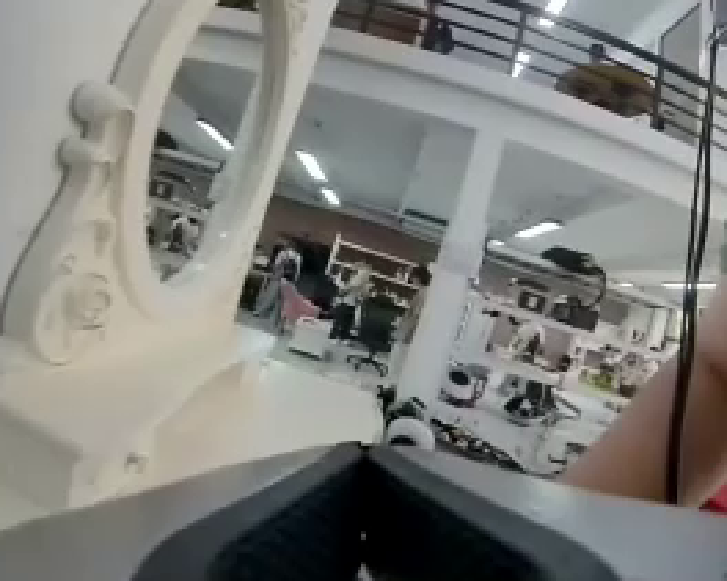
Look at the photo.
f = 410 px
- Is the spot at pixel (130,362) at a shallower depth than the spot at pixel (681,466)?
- No.
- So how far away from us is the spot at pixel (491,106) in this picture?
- 2.88 metres.
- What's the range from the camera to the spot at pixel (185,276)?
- 0.80 metres.
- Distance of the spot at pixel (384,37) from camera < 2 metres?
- No.
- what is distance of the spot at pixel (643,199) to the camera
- 3.09 metres.
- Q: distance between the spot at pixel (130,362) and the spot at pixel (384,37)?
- 3.38 metres.
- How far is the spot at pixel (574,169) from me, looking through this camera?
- 3.05 metres.
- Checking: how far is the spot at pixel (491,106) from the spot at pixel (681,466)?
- 3.09 metres.
